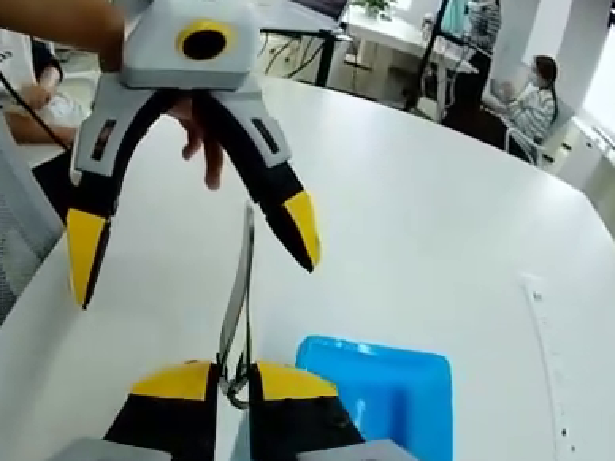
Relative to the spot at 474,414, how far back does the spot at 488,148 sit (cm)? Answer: 48.7 centimeters.
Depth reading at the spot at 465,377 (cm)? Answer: 28.6 centimeters.
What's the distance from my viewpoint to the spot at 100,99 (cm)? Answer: 15.2 centimeters.
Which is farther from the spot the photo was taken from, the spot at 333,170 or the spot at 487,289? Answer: The spot at 333,170.
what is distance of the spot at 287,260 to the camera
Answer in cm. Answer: 33.3 centimeters.
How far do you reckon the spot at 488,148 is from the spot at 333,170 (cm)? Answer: 52.4 centimeters.
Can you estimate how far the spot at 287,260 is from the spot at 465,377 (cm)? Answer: 22.1 centimeters.
